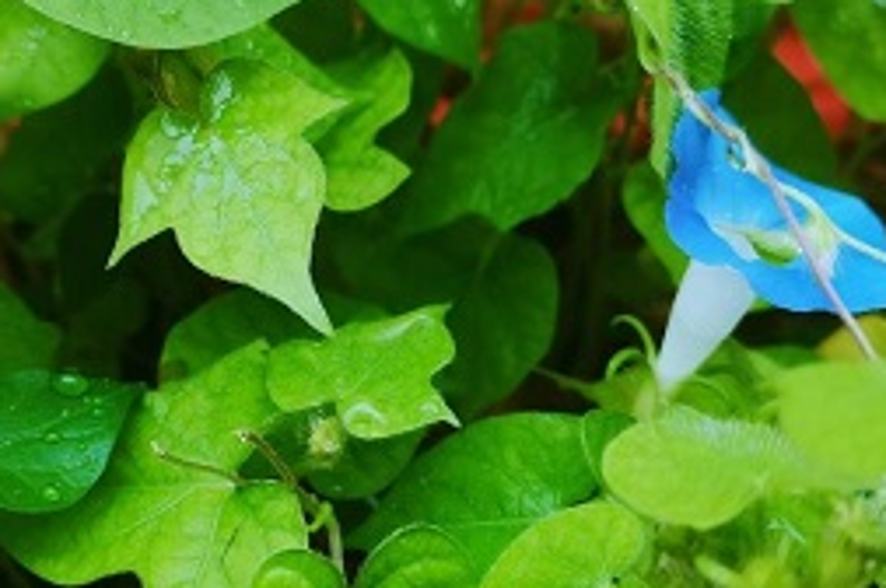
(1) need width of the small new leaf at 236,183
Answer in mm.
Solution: 39
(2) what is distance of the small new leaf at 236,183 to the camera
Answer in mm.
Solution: 524
